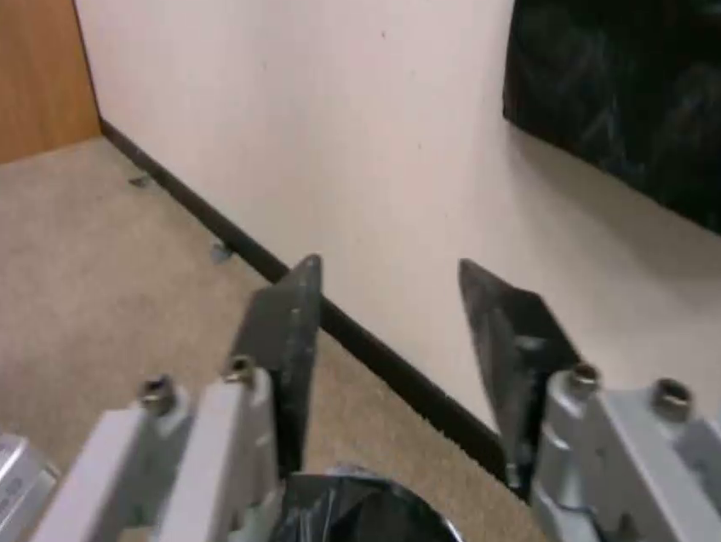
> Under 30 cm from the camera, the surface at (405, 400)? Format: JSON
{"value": false}
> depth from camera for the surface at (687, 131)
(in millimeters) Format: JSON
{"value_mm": 307}
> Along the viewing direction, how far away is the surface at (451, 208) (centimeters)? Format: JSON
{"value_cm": 55.0}
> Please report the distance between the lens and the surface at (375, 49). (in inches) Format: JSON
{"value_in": 21.8}
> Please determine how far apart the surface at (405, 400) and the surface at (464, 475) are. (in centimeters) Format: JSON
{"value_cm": 13.1}
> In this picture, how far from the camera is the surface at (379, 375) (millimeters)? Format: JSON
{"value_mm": 731}
